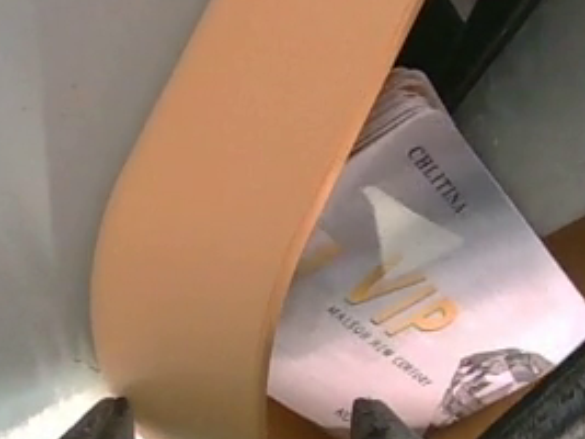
* **point (474, 192) camera range:** 15.4 centimeters.
* **which farther point (423, 429) vs point (320, 36):** Point (423, 429).
* **point (33, 69) range from camera:** 13.4 centimeters.
